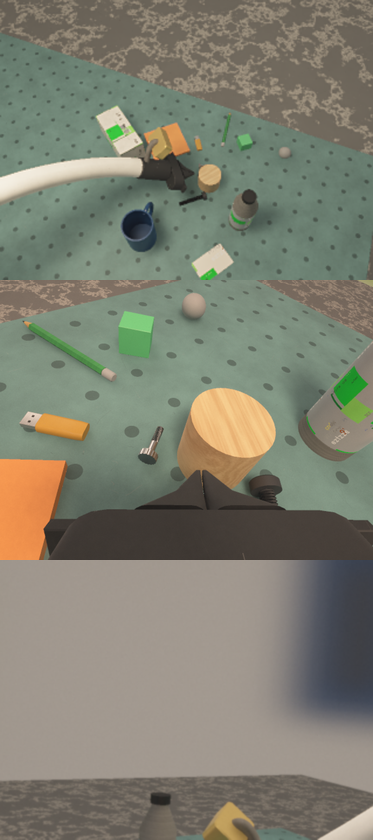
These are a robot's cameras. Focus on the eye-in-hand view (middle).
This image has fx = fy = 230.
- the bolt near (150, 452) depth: 17cm
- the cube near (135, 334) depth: 24cm
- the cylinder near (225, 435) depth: 14cm
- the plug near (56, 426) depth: 17cm
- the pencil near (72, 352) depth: 23cm
